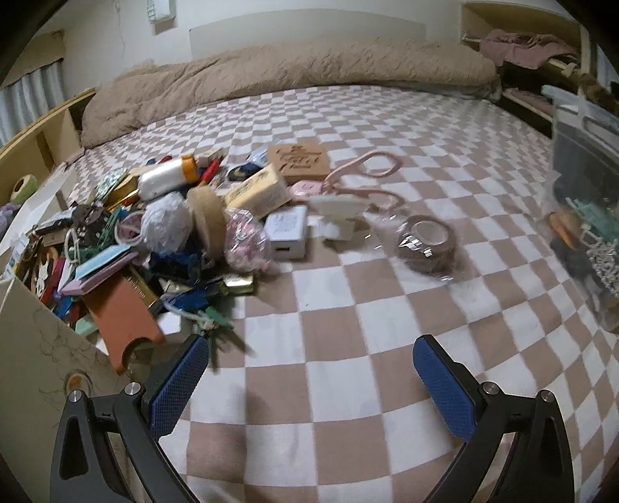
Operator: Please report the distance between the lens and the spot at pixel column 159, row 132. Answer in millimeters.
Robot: That's 580 mm.
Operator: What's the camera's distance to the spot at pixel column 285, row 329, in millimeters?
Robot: 159 mm or so.
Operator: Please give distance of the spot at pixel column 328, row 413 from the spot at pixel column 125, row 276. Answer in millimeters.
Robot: I'd say 187 mm.
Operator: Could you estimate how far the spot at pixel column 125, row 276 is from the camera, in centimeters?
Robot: The depth is 15.9 cm.
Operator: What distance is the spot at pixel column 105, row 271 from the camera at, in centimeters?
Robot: Approximately 14.1 cm.
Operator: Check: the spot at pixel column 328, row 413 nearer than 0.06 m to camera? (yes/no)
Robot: no
